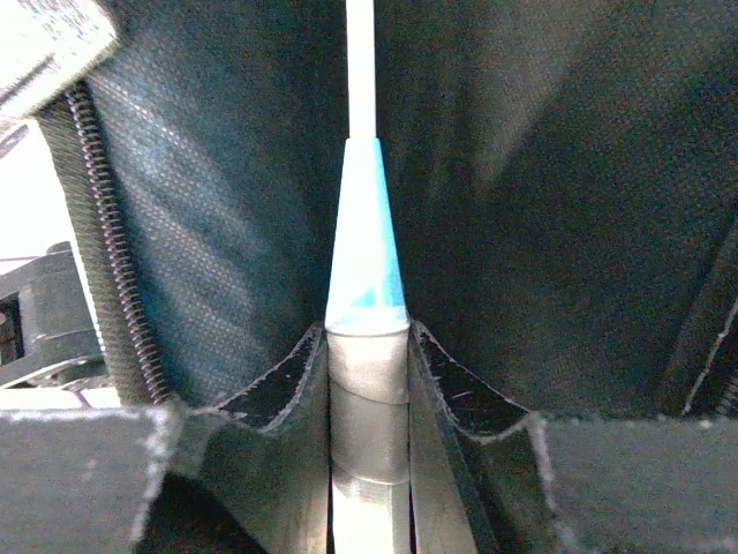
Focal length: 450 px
The surface at <457, 510> has a depth from the camera of 6.1cm.
Seen from the camera, the surface at <93, 386> lies at a depth of 28.0cm.
From the lens, the surface at <504, 507> is about 4.5cm away.
The distance separating the surface at <218, 305> and the surface at <457, 510> is roughly 7.6cm.
The camera depth at the surface at <373, 296> is 12.8cm.
From the viewpoint of this photo, the surface at <210, 99> is 10.9cm away.
